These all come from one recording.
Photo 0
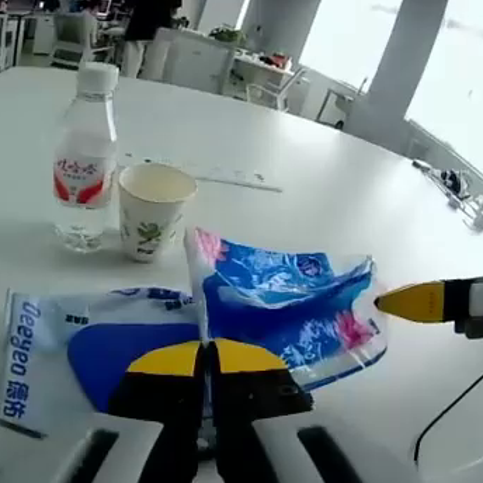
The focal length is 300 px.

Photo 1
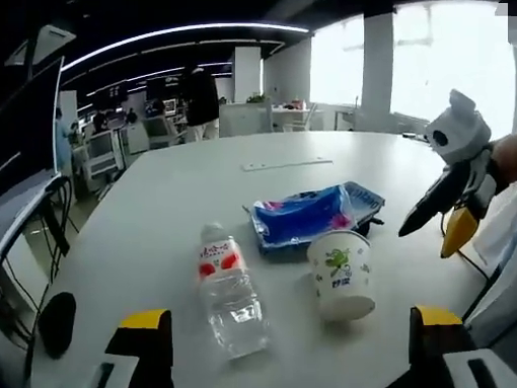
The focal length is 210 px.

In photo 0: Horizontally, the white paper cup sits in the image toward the left.
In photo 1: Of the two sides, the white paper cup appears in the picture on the right.
